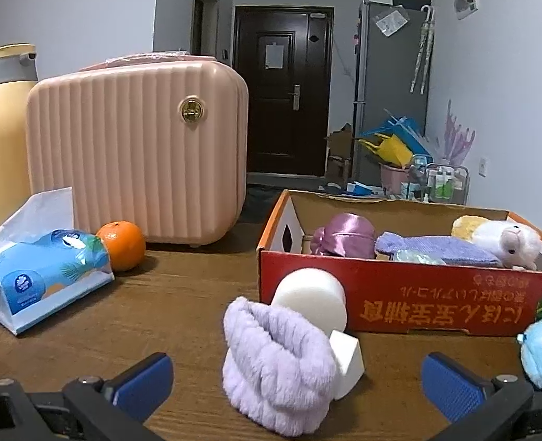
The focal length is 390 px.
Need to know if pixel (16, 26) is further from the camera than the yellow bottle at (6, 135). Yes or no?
yes

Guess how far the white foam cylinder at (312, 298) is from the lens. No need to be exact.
It's 28 centimeters away.

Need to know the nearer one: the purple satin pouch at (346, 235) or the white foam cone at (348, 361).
The white foam cone is nearer.

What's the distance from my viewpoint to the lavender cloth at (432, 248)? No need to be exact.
37 centimeters from the camera.

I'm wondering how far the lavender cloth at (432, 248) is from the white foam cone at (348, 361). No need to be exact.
That's roughly 19 centimeters.

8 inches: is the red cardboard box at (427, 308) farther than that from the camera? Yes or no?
yes

